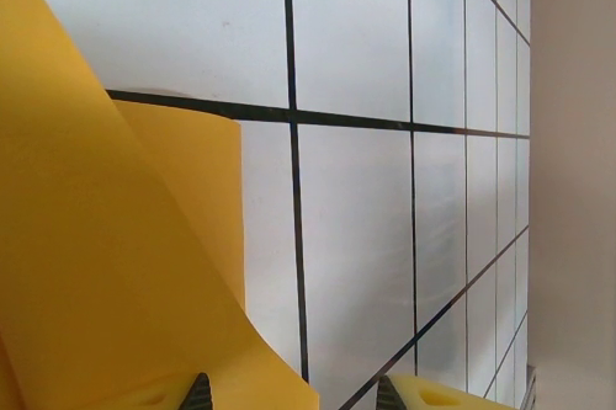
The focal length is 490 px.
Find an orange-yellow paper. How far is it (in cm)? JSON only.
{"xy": [111, 302], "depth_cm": 8.5}
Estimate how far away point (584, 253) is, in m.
0.599
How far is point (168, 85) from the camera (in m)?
0.100
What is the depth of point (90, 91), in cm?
7.8
